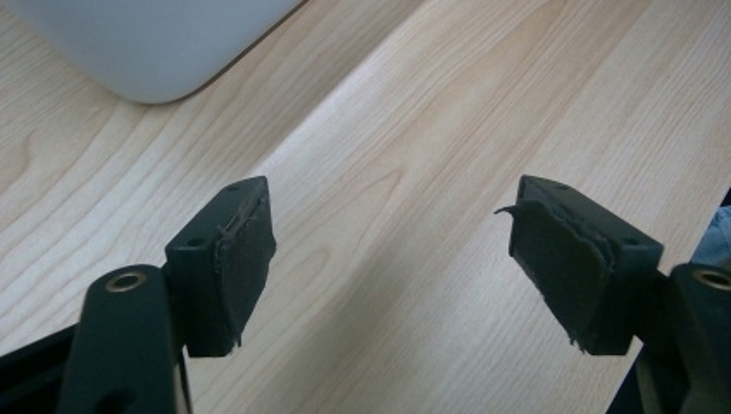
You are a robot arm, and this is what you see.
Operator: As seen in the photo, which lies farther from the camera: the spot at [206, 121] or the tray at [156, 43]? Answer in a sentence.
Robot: That would be the spot at [206, 121].
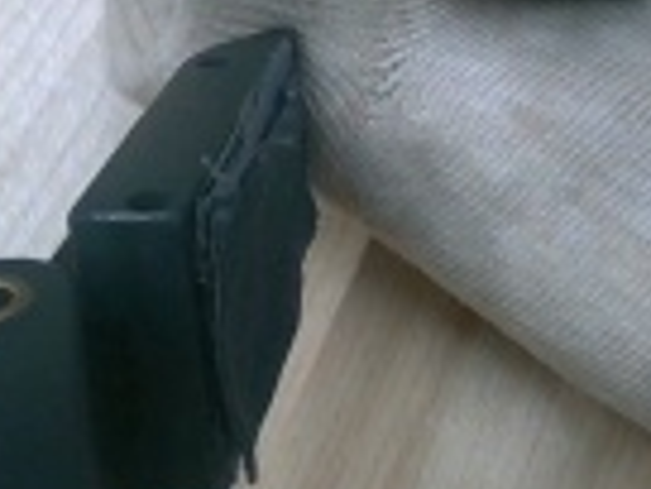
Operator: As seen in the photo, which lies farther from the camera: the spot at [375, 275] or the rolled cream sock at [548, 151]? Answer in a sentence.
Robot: That would be the spot at [375, 275].
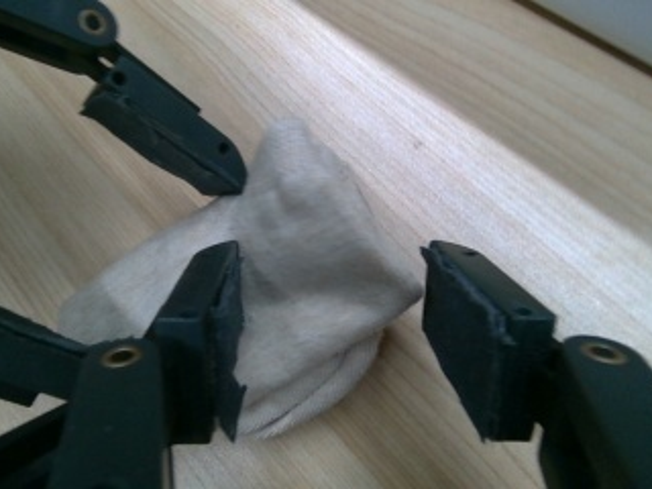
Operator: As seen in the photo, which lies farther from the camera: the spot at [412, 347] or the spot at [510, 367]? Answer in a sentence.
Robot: That would be the spot at [412, 347].
